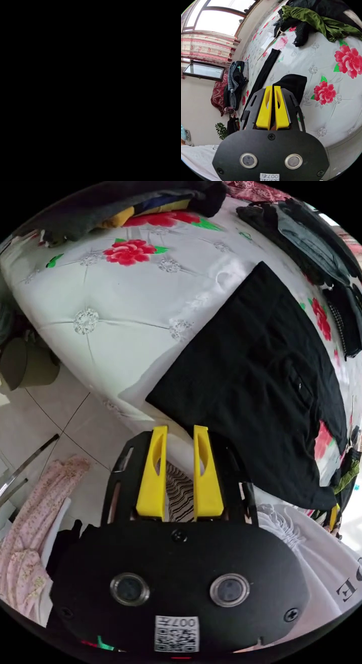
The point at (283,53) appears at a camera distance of 38.7 centimeters.
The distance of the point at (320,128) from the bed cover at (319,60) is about 28.6 centimeters.
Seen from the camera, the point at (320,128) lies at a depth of 18.0 centimeters.
